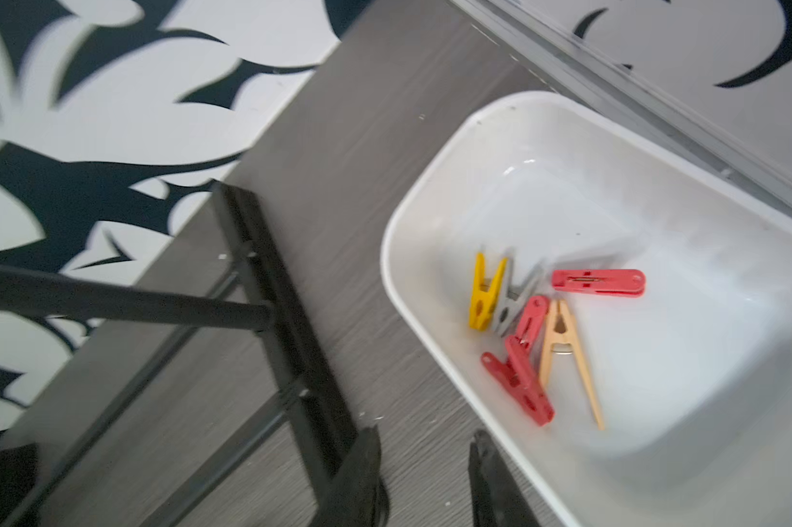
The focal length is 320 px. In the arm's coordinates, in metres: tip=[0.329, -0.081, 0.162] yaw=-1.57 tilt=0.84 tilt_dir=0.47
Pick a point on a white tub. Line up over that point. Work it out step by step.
White tub: pixel (739, 319)
Going straight down, the gripper lands at: (527, 395)
Offset right in the picture ≈ 0.120 m
Offset up in the picture ≈ 0.044 m
Picture right, in the arm's axes = (cos(yaw), sin(yaw)) = (cos(-1.57), sin(-1.57)) = (0.001, -1.000)
Picture up, in the arm's axes = (-sin(yaw), cos(yaw)) = (1.000, 0.001)
Move = offset right × picture right + offset up × picture up = 0.120 × (0.001, -1.000) + 0.044 × (1.000, 0.001) = (0.044, -0.120) m
New position = tip + move = (0.329, -0.081) + (0.044, -0.120) = (0.373, -0.201) m
Length of the move = √(0.044² + (-0.120)²) = 0.128 m
Lined up already (within 0.02 m)? 0.128 ≥ 0.02, so no
